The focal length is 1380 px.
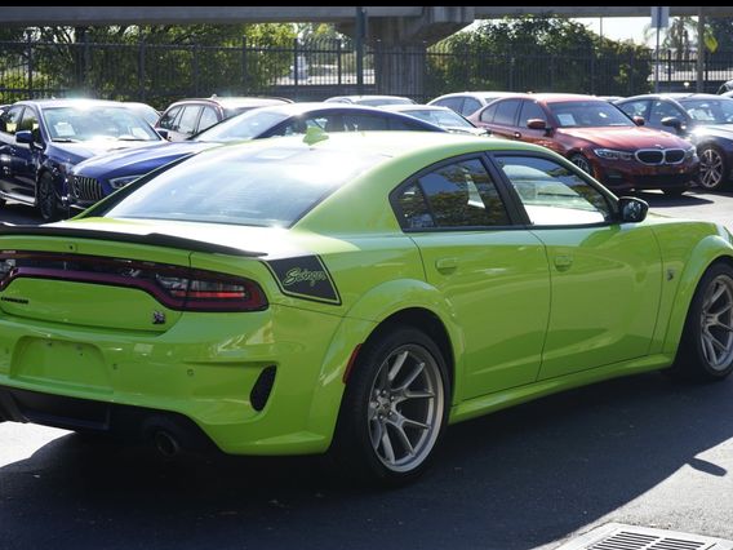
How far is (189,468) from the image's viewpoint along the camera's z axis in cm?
607

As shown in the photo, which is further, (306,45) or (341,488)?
(306,45)

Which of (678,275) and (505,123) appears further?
(505,123)

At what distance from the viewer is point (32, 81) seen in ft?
127

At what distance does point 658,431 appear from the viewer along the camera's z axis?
6826mm

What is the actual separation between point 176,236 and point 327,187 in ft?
3.04

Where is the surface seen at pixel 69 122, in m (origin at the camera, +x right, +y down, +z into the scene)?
(-3.82, -1.96, 17.71)

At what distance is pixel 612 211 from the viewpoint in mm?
7354

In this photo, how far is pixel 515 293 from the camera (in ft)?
20.9

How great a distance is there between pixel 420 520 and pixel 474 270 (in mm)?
1305

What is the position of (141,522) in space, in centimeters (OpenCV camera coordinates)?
(-86, 95, 527)

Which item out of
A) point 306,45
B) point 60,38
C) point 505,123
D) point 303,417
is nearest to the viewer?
point 303,417

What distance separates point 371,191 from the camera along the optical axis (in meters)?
5.98

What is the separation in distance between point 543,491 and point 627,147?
1535 centimetres

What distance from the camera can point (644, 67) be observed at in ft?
163

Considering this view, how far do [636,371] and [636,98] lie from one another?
1825 cm

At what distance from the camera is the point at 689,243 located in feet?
25.2

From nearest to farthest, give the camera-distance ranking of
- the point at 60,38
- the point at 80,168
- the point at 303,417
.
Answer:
the point at 303,417, the point at 80,168, the point at 60,38

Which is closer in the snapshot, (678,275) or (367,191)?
(367,191)

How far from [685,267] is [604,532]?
2734 millimetres

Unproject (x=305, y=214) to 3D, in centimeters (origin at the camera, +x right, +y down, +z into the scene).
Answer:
(-26, -25, 580)

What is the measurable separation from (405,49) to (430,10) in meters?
6.31

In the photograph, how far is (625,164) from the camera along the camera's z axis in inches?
801
